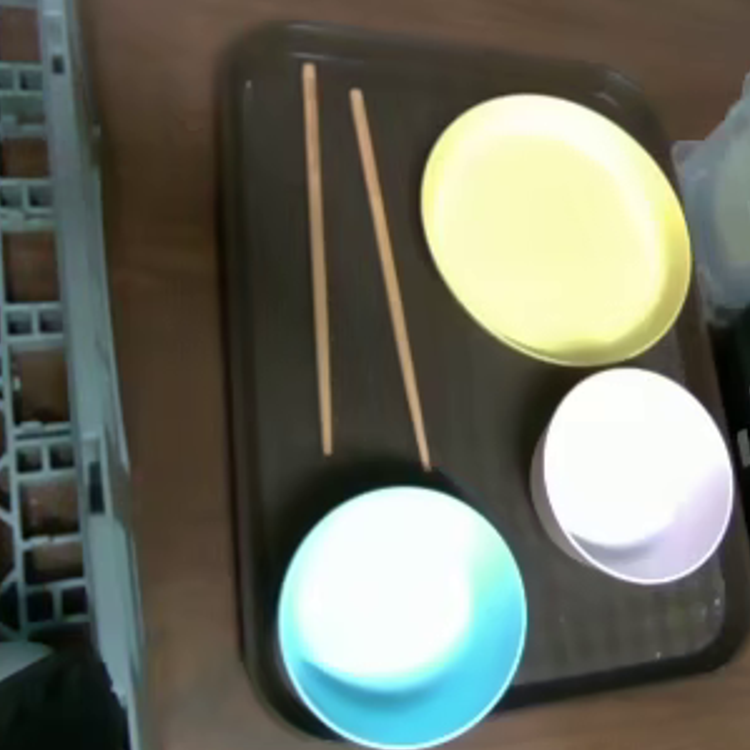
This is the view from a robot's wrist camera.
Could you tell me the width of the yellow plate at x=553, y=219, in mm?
Approximately 186 millimetres.
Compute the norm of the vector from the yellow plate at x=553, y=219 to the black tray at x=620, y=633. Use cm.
Approximately 25.9 centimetres.
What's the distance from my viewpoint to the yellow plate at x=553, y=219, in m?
Approximately 0.527 metres.
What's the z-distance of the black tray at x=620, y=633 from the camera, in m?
Approximately 0.471 metres.
